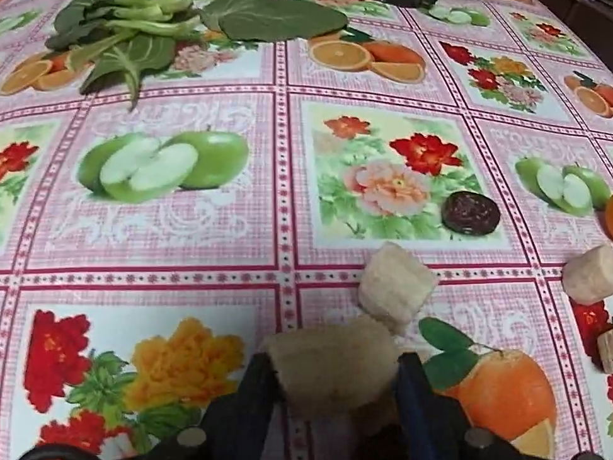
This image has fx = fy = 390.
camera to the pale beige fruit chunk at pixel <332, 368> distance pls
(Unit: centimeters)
approx. 10.7 cm
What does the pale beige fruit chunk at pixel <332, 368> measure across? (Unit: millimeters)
approx. 36 mm
